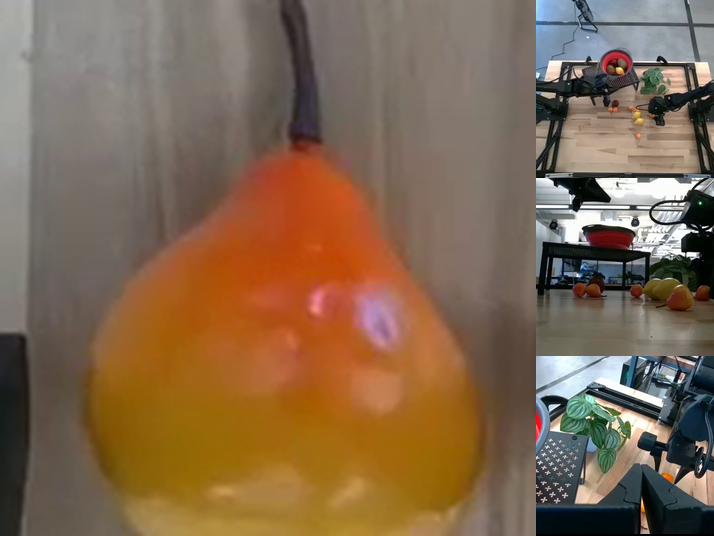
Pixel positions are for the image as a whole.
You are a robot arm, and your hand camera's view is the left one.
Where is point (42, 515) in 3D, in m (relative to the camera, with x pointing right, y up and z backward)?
(-0.022, -0.023, -0.116)

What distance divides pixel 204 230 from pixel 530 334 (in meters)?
0.035

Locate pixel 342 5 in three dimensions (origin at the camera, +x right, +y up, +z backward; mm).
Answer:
(7, 25, -113)

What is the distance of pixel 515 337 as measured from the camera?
11.4cm

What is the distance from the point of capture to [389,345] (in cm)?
9.2

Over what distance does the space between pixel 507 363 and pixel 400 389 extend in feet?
0.085

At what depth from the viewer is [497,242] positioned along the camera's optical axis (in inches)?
4.48

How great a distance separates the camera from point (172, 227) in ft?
0.374

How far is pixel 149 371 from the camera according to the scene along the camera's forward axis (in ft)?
0.309

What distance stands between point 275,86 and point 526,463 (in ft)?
0.139

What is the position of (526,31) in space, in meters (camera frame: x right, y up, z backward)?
(0.024, 0.022, -0.113)

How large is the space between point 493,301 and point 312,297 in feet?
0.093

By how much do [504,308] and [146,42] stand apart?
4.2 centimetres

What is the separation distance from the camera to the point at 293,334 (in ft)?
0.298

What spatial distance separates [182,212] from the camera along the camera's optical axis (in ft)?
0.374

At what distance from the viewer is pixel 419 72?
0.371ft

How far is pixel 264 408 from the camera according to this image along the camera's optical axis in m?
0.091

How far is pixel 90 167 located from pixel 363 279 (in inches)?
1.32
